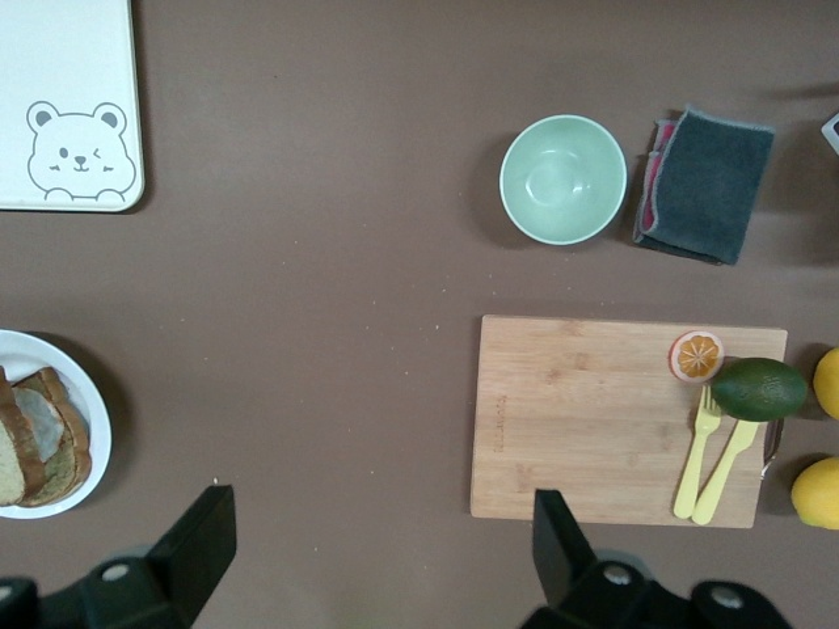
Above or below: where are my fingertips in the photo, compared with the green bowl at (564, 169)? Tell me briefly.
The fingertips appear below the green bowl at (564, 169) in the photo.
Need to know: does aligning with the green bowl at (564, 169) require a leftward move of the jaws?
No
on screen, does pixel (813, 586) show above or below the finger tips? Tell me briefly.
Pixel (813, 586) appears below the finger tips in the image.
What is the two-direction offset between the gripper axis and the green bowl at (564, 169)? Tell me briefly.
You'd move 15.8 centimeters to the right and 16.7 centimeters up.
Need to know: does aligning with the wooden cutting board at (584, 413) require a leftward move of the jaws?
No
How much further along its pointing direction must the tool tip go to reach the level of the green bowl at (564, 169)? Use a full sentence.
The remaining forward travel before the fingers are even with the green bowl at (564, 169) is 36.9 centimeters.
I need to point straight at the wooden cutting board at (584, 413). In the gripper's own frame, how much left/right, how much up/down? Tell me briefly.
Shift 19.3 centimeters to the right and 9.3 centimeters down.
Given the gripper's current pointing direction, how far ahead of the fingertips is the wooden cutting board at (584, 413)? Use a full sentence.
For the fingertips to be even with the wooden cutting board at (584, 413), the arm must advance 38.8 centimeters.
